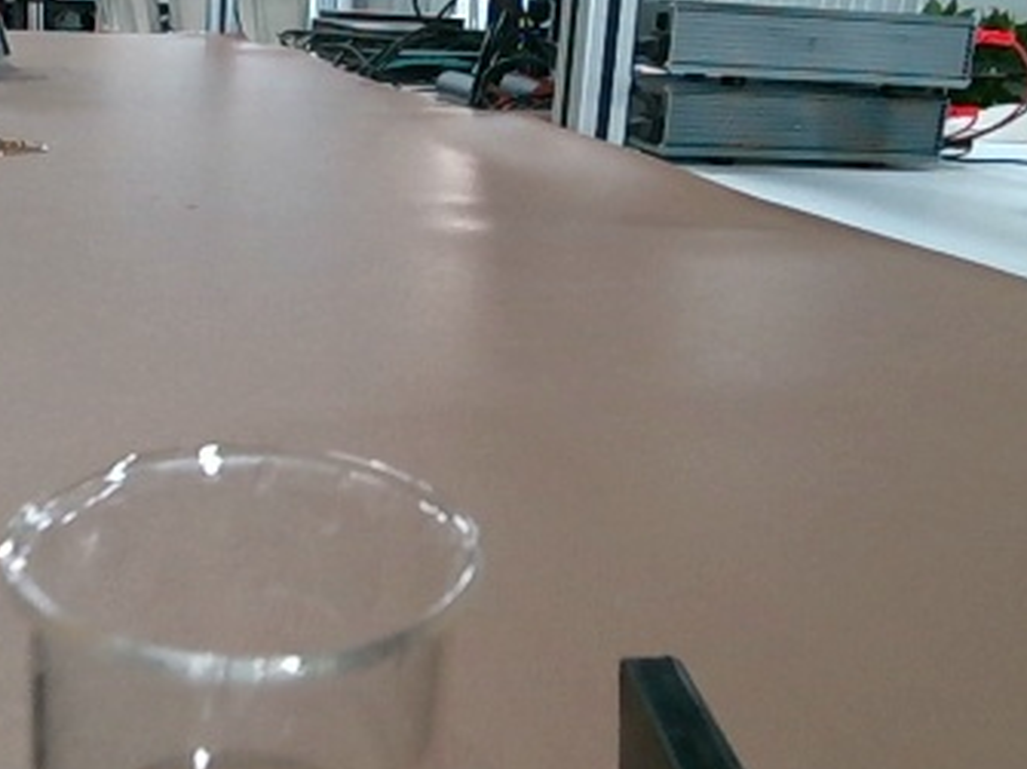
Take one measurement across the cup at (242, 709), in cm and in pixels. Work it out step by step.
Actual span ≈ 6.9 cm
Opposite edges: (29, 709), (442, 709)
Span in the image = 442 − 29 = 413 px
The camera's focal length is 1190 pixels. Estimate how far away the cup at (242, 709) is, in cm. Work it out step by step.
Distance from the camera = focal length × actual span ÷ span in the image = 1190 × 6.9 ÷ 413 = 19.9 cm
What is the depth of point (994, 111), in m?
1.137
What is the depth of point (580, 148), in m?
0.843
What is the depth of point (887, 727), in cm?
20.1
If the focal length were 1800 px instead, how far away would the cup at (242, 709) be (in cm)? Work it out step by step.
Distance from the camera = focal length × actual span ÷ span in the image = 1800 × 6.9 ÷ 413 = 30.1 cm
